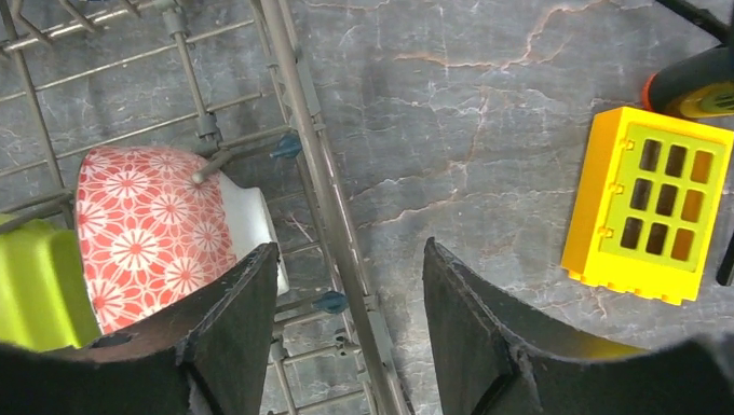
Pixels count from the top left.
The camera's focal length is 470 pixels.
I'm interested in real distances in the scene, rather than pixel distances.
Operator: how far pixel (x=144, y=142) from pixel (x=397, y=261)
Robot: about 174 millimetres
Operator: Need depth of pixel (x=602, y=30) from the camera.
Robot: about 287 millimetres
Operator: Which would the camera see as farther away: pixel (x=119, y=288) or pixel (x=397, y=261)?
Robot: pixel (x=397, y=261)
Operator: How far from the camera would you say pixel (x=621, y=195) is?
Robot: about 256 millimetres
Operator: Estimate, in the real 3D scene, the distance from pixel (x=668, y=191) to pixel (x=119, y=288).
Robot: about 272 millimetres
